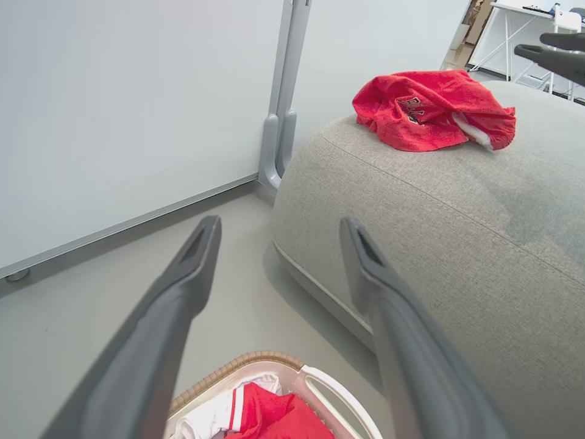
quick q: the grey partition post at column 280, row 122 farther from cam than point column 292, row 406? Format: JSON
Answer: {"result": true}
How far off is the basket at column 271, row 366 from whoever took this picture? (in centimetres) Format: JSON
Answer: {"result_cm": 36.2}
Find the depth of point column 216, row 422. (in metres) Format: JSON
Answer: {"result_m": 0.304}
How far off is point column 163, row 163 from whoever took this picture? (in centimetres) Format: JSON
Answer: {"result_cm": 55.9}
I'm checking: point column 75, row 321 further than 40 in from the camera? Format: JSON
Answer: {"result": false}
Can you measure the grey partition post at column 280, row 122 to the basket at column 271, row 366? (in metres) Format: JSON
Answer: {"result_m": 0.574}
